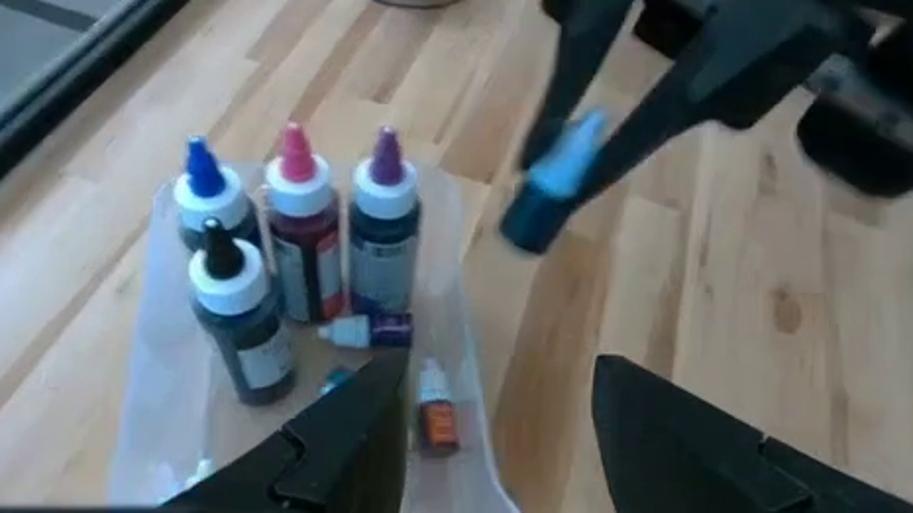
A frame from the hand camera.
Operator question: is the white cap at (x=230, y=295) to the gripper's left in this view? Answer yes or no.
yes

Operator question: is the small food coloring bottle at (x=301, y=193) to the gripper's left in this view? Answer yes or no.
yes

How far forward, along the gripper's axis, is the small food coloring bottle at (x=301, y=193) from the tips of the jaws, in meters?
Still 0.172m.

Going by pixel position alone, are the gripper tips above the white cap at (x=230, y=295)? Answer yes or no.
No.

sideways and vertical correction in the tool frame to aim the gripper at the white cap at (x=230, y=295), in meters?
Go 0.097m left and 0.035m down.

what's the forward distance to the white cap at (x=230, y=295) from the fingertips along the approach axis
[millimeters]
It's 130mm.

